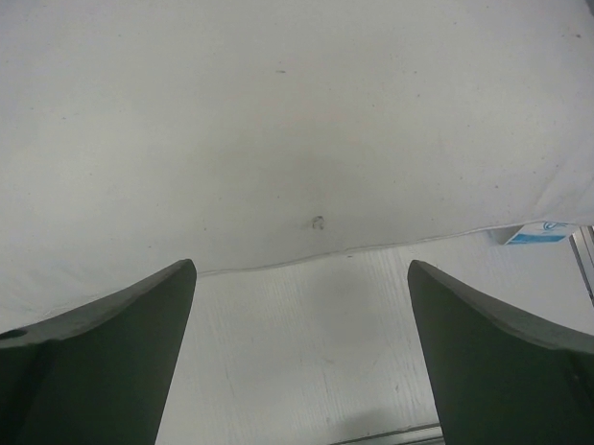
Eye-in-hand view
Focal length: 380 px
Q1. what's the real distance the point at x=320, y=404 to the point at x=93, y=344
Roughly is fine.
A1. 15 inches

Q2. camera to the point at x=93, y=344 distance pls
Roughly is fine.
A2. 3 inches

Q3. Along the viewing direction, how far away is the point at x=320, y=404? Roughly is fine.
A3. 16 inches

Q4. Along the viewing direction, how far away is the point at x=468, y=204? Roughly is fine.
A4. 11 inches

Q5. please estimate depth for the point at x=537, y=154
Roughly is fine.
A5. 10 inches

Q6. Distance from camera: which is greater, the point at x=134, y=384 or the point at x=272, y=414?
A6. the point at x=272, y=414

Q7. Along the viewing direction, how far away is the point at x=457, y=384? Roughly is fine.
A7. 4 inches

